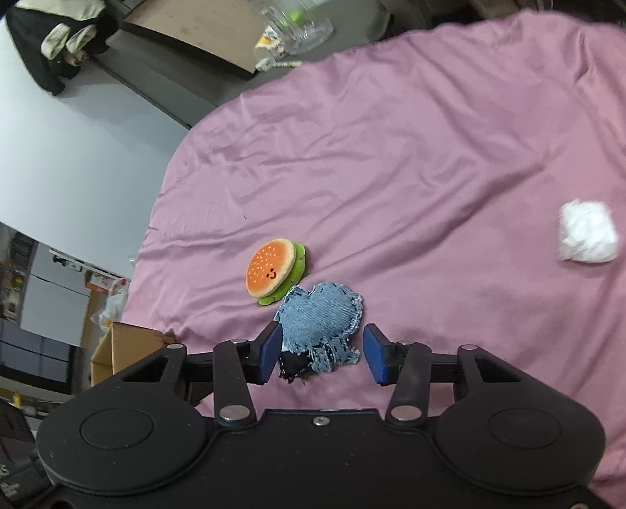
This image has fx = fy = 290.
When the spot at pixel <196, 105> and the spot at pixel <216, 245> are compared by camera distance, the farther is the spot at pixel <196, 105>.
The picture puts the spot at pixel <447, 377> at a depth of 0.087m.
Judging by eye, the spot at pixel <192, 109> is 1.277m from the camera.
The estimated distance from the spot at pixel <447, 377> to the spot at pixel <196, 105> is 1.572m.
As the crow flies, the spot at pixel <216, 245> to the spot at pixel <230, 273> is 0.058m.
